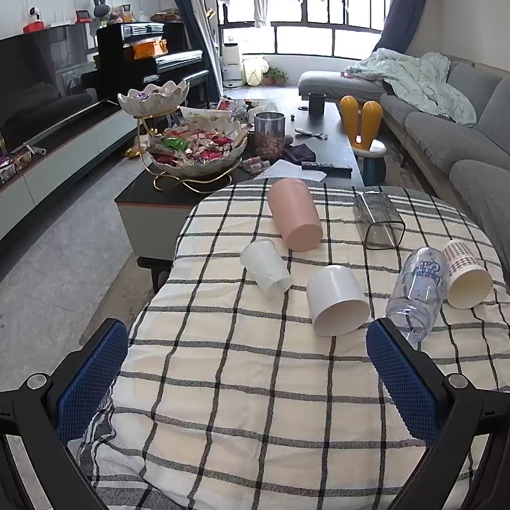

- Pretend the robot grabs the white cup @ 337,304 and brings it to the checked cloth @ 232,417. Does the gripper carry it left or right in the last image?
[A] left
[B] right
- A
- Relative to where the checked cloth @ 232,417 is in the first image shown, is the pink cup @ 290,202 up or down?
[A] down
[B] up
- B
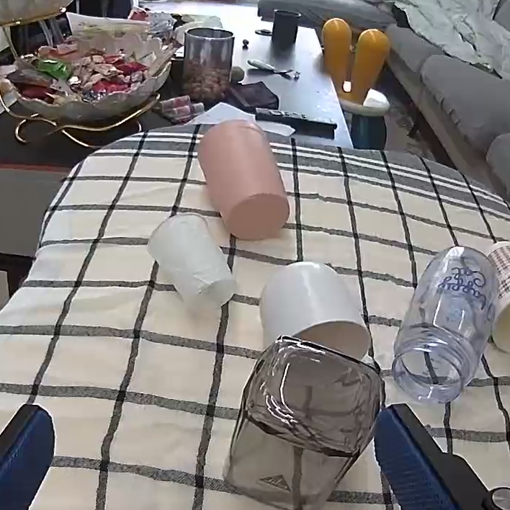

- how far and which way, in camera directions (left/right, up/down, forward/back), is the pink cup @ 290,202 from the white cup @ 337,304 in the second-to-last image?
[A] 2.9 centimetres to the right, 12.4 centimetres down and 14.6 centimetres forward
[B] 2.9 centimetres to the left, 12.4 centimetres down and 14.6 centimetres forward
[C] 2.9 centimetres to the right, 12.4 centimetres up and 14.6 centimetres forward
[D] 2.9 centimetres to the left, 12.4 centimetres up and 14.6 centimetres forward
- D
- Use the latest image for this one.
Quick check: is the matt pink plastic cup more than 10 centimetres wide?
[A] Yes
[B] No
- B
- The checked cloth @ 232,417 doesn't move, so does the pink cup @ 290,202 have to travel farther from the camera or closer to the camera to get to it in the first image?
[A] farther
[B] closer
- B
